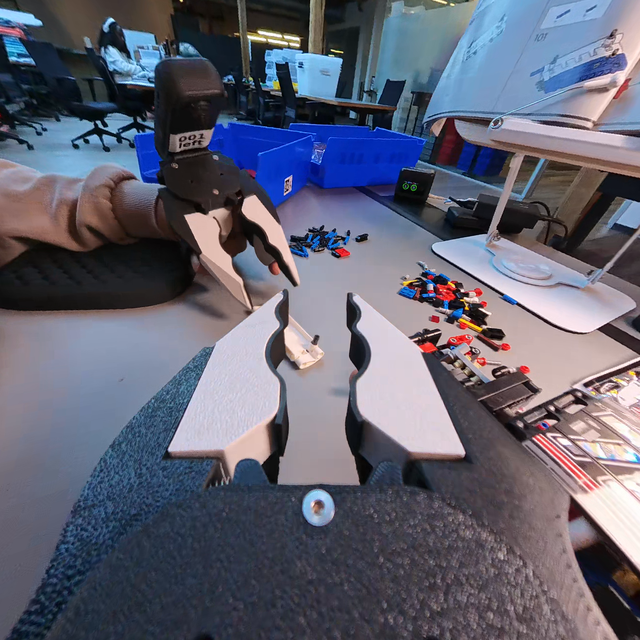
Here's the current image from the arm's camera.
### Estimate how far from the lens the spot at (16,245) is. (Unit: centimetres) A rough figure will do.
28 cm

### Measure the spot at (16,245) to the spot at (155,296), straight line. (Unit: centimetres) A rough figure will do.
17 cm

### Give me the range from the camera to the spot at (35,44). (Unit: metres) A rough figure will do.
2.93 m

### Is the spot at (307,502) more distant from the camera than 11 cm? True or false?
false

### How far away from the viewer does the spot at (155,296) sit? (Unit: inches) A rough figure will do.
11 in

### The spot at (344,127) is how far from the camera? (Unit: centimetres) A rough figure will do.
75 cm

